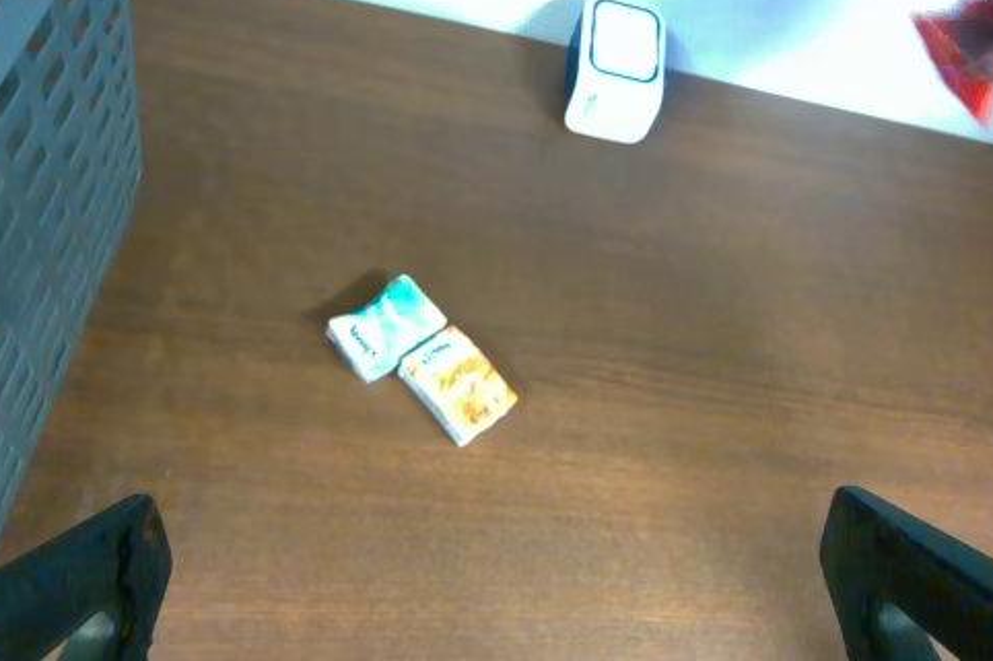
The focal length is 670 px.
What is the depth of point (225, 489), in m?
0.435
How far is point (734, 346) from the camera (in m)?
0.602
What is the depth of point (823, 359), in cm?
62.3
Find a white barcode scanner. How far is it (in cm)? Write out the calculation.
Position in the image: (619, 36)
Edge pixels: (608, 139), (622, 0)
Apparent size = sqrt((622 - 608)^2 + (139 - 0)^2) = 140 px
True size ≈ 13.9 cm
Distance from the camera = focal length * true size / apparent size = 670 * 13.9 / 140 = 66.5 cm
